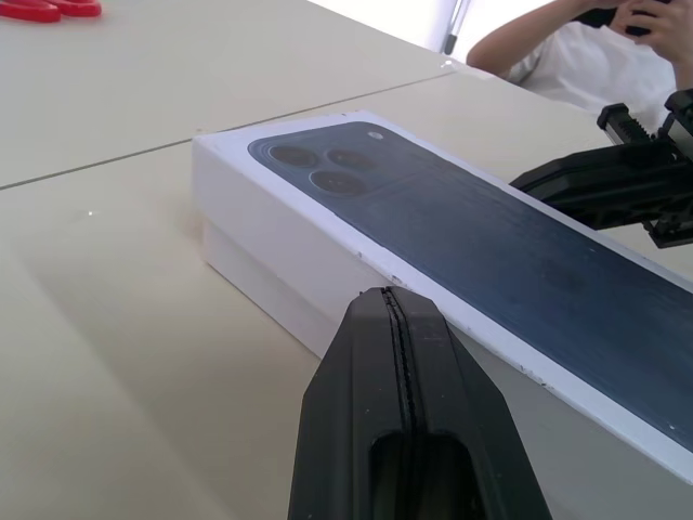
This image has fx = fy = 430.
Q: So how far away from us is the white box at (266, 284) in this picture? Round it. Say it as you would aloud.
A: Fourteen centimetres
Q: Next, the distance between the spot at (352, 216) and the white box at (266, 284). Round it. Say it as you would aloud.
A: Four centimetres
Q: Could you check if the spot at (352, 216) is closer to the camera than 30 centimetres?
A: Yes
